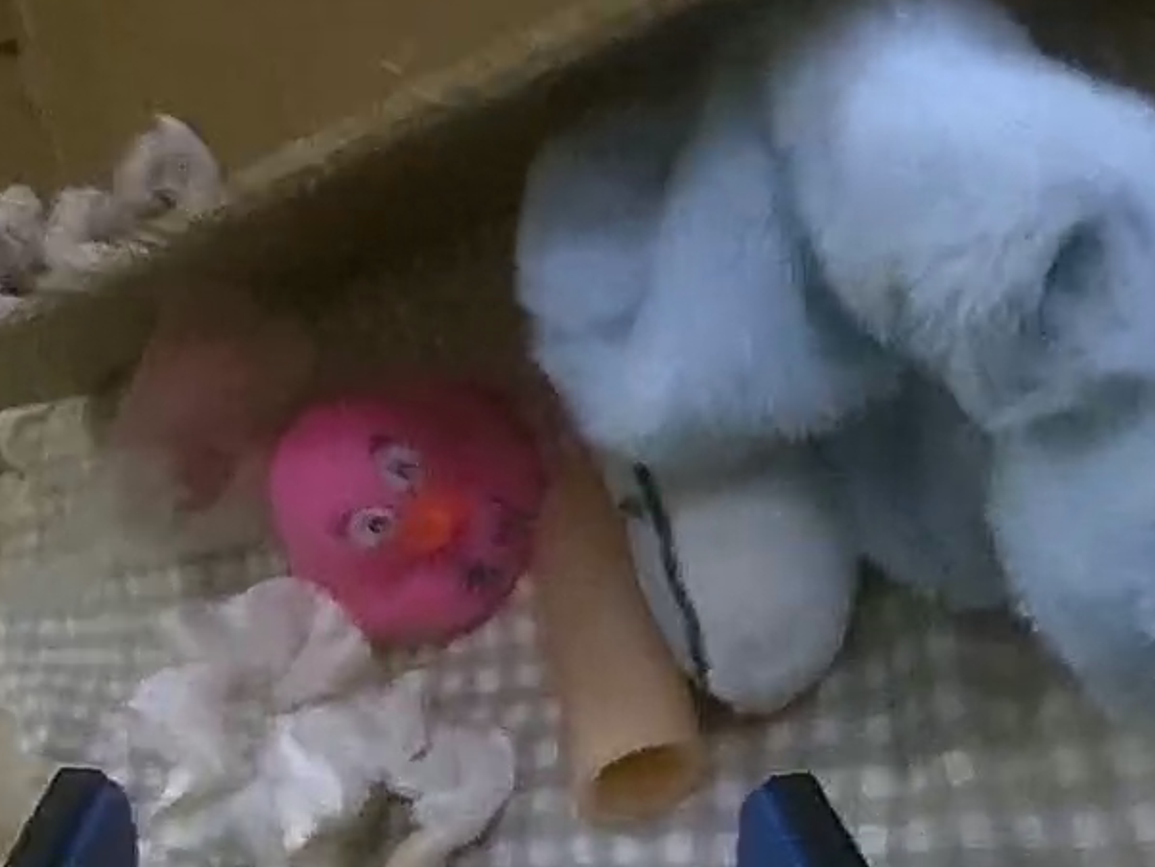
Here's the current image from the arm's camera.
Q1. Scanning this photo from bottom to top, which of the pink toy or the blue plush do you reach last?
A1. The blue plush.

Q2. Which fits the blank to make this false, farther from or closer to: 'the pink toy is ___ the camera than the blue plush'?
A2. Closer to.

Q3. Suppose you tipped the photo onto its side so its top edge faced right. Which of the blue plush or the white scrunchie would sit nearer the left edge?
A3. The white scrunchie.

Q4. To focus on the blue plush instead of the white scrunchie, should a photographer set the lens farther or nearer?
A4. Nearer.

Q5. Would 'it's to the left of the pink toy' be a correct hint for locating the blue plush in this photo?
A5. No.

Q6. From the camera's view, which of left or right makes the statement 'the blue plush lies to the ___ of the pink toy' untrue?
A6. Left.

